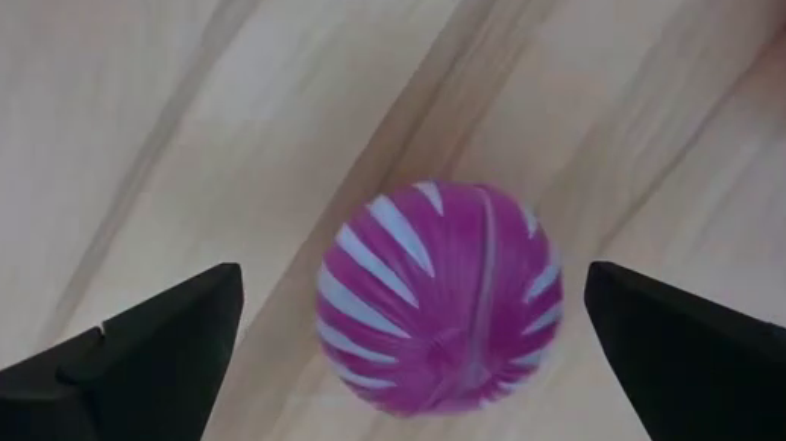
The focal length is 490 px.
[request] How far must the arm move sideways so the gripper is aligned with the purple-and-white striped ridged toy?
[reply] I'd say 0.2 cm right.
